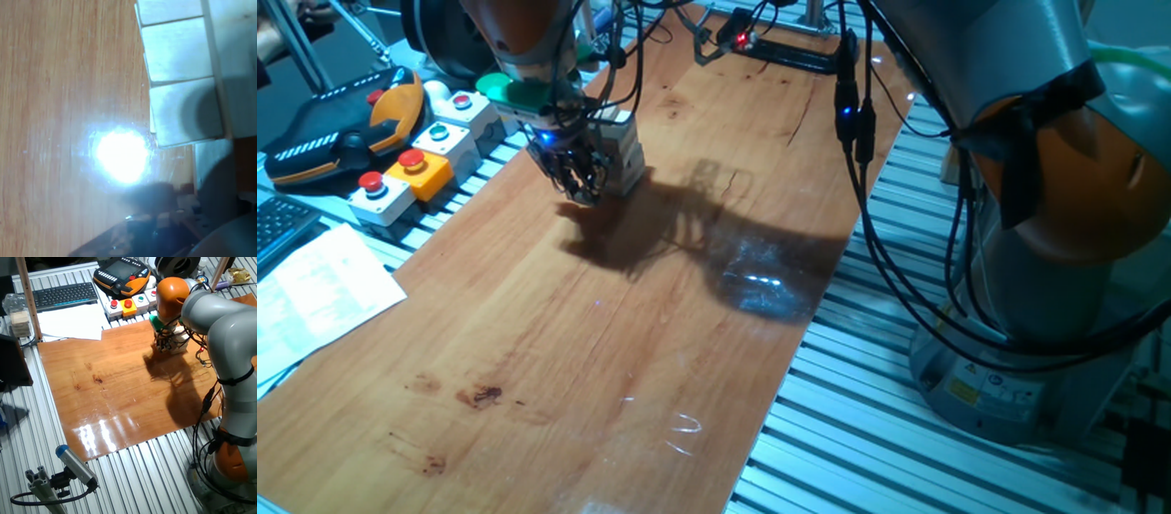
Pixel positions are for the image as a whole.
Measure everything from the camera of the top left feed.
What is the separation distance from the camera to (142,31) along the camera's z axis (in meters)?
0.136

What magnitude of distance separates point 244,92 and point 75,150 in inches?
6.31

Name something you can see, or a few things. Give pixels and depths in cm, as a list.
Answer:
- tower (240, 64): 11.7 cm

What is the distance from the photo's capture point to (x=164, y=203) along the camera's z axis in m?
0.243

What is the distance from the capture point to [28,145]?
25.3 centimetres

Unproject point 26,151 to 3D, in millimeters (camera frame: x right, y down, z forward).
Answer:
(-77, 18, 253)

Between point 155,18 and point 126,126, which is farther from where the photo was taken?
point 126,126

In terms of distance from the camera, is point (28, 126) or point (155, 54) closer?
point (155, 54)

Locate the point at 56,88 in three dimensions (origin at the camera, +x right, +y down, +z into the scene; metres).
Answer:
(-0.054, -0.031, 0.253)

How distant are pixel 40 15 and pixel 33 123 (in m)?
0.082

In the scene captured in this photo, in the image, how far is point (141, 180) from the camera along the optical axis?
245mm

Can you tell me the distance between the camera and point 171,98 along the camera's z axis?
13.3 cm

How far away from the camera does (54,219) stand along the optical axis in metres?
0.250

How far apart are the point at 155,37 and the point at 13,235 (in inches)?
7.58

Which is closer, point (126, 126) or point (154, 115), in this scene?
point (154, 115)

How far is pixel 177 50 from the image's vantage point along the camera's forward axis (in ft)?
0.438

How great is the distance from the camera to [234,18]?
0.386 ft

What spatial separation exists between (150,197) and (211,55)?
0.464 feet
